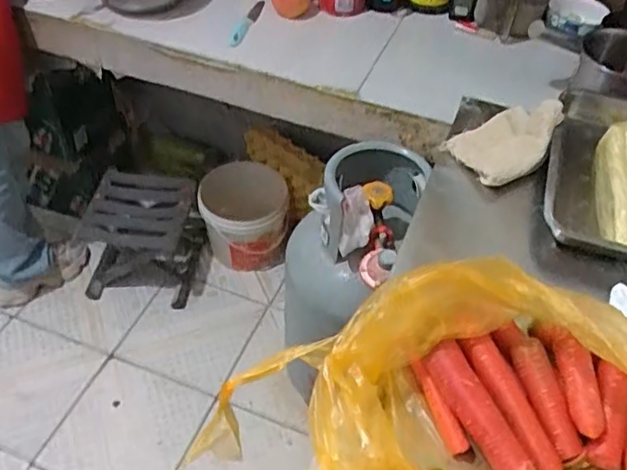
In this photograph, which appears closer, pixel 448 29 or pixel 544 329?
pixel 544 329

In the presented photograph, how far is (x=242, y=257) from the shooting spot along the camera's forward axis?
5.567ft

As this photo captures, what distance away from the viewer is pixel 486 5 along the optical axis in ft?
3.942

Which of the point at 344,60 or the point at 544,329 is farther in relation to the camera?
the point at 344,60

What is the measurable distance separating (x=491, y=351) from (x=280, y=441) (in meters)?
0.898

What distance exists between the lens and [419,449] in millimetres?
601

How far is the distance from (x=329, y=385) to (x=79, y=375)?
1136 millimetres

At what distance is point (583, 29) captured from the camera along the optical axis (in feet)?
3.633

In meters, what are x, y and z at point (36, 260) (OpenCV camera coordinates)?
(-0.717, 0.066, 1.553)

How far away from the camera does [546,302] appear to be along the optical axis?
551 millimetres

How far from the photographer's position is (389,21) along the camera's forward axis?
1191 millimetres

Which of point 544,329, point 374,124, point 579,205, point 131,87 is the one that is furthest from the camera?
point 131,87

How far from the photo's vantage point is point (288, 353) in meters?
0.646

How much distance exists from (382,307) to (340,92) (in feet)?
1.879

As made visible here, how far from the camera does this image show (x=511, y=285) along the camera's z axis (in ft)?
1.888

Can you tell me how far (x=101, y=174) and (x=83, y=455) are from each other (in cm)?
71.3

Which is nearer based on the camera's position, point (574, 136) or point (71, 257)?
point (574, 136)

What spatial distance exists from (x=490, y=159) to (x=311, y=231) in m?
0.372

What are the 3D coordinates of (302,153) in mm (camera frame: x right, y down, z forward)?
(-27, -205, 1513)

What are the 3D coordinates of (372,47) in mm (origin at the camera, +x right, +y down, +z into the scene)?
(116, -366, 1168)

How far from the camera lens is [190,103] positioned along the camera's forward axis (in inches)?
56.74

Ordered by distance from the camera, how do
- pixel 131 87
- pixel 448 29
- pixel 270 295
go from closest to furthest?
pixel 448 29
pixel 131 87
pixel 270 295

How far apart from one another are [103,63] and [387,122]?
0.610 meters
